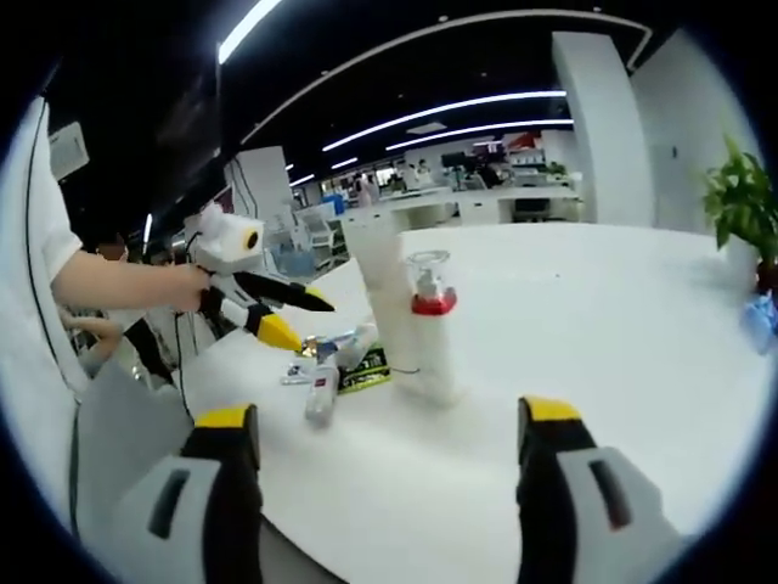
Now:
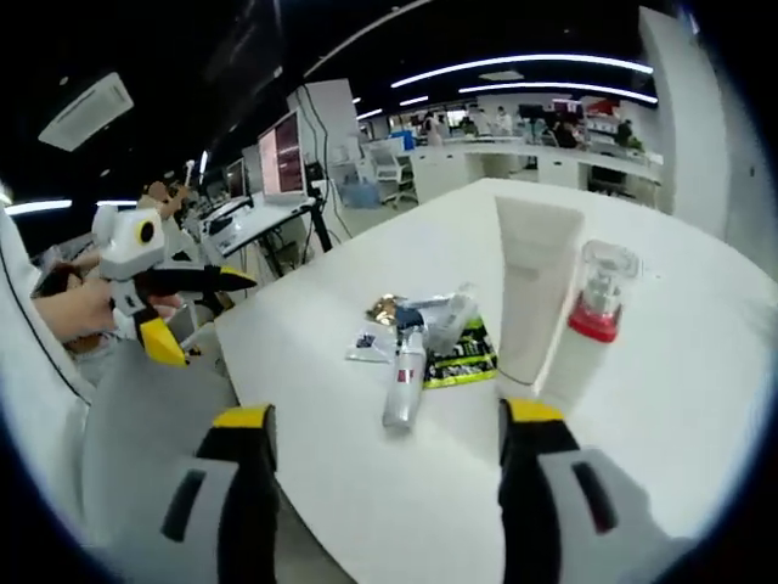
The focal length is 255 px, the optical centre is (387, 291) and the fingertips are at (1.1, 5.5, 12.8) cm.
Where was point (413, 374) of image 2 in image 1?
[326, 382]
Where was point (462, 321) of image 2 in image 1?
[365, 342]
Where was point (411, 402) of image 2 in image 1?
[325, 401]
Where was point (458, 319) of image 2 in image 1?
[361, 341]
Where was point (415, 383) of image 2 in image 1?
[328, 388]
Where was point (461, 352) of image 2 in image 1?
[367, 365]
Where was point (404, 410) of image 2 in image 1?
[318, 406]
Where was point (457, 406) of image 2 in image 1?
[365, 403]
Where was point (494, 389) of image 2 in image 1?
[395, 387]
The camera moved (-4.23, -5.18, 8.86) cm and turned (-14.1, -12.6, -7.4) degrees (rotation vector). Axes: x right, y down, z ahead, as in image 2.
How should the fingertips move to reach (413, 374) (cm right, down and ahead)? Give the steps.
In image 1: (326, 382)
Lens distortion: small
Without the rotation = (326, 382) rotated by (14.1, 12.6, 7.4) degrees = (379, 310)
Disparity in y = 310 - 374 = -64 px
Pixels from centre = 310 - 291 = 19 px
Depth = (focal length * move down - pixels from centre * move ahead) / disparity = (255 * (-5.18) - 19 * 8.86) / (-64) = (-1320.9 - 168.34) / (-64) = -1489.24 / (-64) = 23.3 cm
Right of the camera ≈ 2.5 cm
Down from the camera ≈ 8.0 cm
Offset = (right, down, depth) - fingertips = (2.5, 8.0, 23.3) - (1.1, 5.5, 12.8) = (1.4, 2.5, 10.5) cm
Between the fingers? no
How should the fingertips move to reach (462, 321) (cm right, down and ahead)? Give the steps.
In image 1: (365, 342)
Lens distortion: too large to triangulate
Estimated depth ≈ 29.0 cm
Right of the camera ≈ 8.9 cm
Down from the camera ≈ 3.6 cm
Offset = (right, down, depth) - fingertips = (8.9, 3.6, 29.0) - (1.1, 5.5, 12.8) = (7.8, -1.9, 16.2) cm
Between the fingers? no
